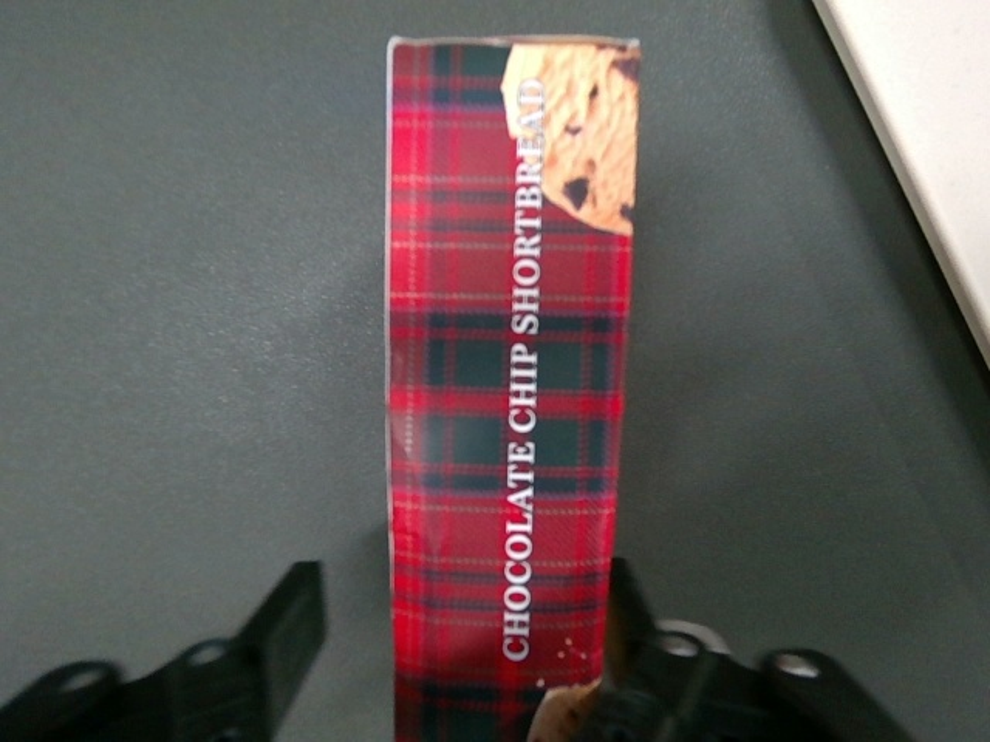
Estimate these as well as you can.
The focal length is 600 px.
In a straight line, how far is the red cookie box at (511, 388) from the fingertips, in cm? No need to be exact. 7 cm.
